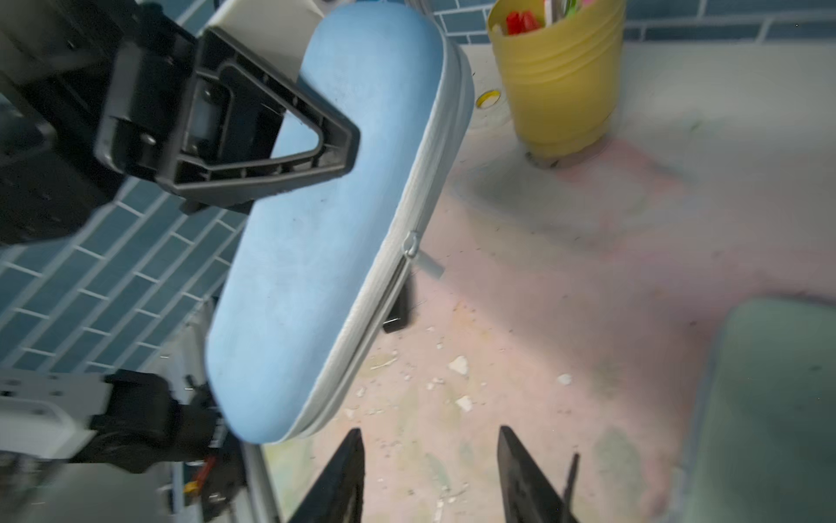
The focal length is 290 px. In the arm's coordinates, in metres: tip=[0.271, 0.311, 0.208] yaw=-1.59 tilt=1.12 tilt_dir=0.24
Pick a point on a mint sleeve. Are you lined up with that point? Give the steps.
Mint sleeve: pixel (769, 408)
Going straight down, the gripper lands at: (534, 467)
Offset right in the image: about 0.150 m
Offset up in the image: about 0.027 m
Image right, in the arm's axes = (cos(yaw), sin(yaw)) = (cos(-1.59), sin(-1.59)) = (-0.019, -1.000)
Image up, in the arm's axes = (-sin(yaw), cos(yaw)) = (1.000, -0.019)
Move = offset right * image right + offset up * image up = 0.150 * (-0.019, -1.000) + 0.027 * (1.000, -0.019) = (0.024, -0.151) m
Goal = tip + move = (0.271, 0.311) + (0.024, -0.151) = (0.295, 0.160) m
Length of the move = sqrt(0.024^2 + (-0.151)^2) = 0.153 m
Lined up (within 0.02 m)? 0.153 >= 0.02, so no
